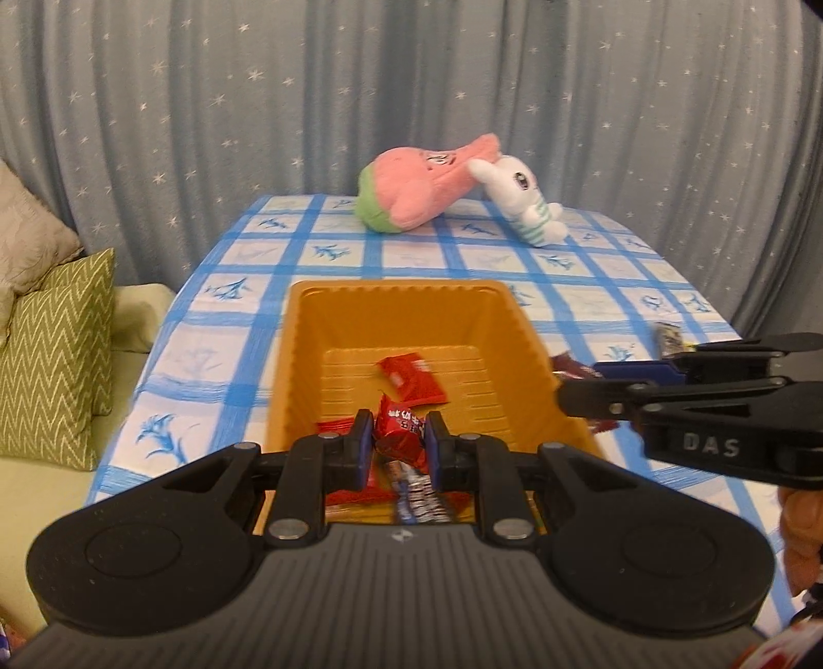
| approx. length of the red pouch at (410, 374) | 51 mm |
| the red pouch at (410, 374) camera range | 335 mm |
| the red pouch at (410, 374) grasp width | 34 mm |
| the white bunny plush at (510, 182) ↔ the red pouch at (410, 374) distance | 361 mm |
